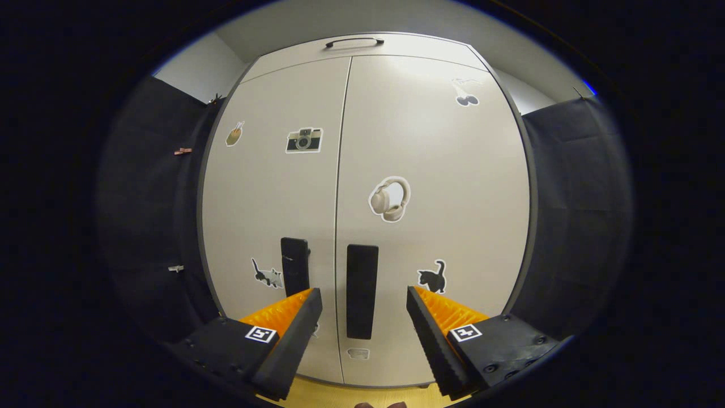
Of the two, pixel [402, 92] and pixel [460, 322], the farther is pixel [402, 92].
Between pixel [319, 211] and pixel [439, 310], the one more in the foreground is pixel [439, 310].
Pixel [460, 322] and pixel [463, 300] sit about 16.5 cm from each other.
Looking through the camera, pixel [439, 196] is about 18.5 cm away.
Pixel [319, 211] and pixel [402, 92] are 22.9 cm apart.
